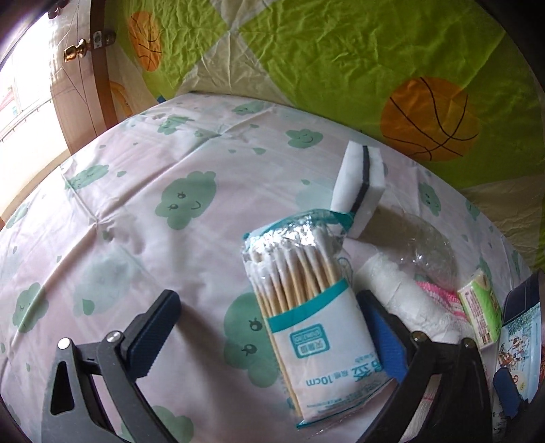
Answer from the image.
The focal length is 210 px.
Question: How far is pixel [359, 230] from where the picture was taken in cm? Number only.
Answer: 14.4

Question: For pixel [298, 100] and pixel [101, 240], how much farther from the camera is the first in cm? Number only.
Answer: 14.7

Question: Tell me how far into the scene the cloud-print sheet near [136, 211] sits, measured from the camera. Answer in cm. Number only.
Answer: 14.8

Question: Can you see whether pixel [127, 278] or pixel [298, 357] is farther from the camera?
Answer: pixel [127, 278]

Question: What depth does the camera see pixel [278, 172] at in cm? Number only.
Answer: 19.3

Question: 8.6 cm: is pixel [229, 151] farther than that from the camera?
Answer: yep

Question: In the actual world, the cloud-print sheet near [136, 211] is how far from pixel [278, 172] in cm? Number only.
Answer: 13.4

